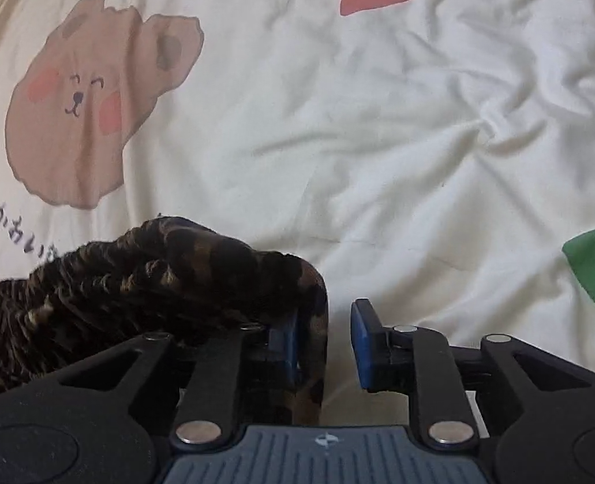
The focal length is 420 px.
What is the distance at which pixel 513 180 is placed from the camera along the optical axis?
0.192 meters

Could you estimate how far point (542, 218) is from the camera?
0.182m

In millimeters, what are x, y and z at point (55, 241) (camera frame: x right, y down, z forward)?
(-161, 3, 254)

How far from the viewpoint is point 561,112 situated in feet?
0.634

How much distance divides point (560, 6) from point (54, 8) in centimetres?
47.3

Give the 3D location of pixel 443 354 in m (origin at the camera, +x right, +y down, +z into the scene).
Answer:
(0.031, 0.024, 0.086)

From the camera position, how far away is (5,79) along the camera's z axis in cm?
34.0

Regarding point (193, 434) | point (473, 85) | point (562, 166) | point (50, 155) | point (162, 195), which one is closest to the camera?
point (193, 434)

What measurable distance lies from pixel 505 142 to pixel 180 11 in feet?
0.847

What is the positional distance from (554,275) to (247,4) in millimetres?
270

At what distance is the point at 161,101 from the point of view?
10.51 inches

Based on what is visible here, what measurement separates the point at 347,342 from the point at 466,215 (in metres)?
0.082

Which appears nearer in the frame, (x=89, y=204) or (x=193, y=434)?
(x=193, y=434)

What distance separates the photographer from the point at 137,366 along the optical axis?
79 millimetres

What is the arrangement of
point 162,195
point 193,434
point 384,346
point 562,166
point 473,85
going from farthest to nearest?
point 162,195 > point 473,85 > point 562,166 > point 384,346 > point 193,434

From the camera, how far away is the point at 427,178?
206 mm

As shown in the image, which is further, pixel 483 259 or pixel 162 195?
pixel 162 195

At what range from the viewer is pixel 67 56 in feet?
1.050

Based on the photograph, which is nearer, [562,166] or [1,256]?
[562,166]

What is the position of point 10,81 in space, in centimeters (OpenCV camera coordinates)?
(-29.0, -15.0, 33.7)

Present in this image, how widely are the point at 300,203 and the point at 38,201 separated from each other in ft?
0.648

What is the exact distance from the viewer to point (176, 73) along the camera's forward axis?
0.897 ft

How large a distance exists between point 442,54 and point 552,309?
0.157m
